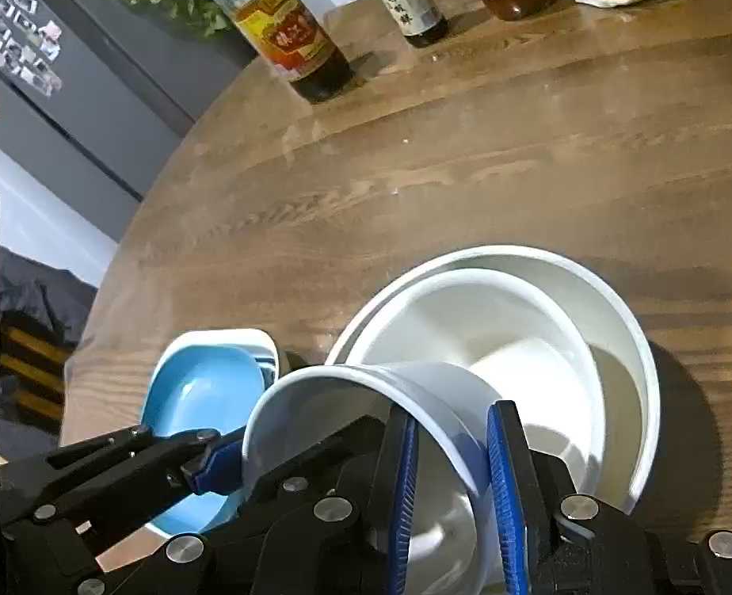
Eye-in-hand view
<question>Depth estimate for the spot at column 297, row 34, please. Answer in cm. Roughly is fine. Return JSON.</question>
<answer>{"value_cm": 42}</answer>
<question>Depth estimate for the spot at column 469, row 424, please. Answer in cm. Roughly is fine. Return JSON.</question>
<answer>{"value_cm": 12}</answer>
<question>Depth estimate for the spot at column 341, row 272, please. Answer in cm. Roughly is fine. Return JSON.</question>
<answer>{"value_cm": 33}</answer>
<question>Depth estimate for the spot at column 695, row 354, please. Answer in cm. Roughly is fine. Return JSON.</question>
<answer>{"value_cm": 18}</answer>
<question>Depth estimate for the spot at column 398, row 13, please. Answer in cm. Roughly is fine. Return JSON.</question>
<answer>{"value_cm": 40}</answer>
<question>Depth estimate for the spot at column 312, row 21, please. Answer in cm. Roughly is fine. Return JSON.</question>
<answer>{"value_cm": 43}</answer>
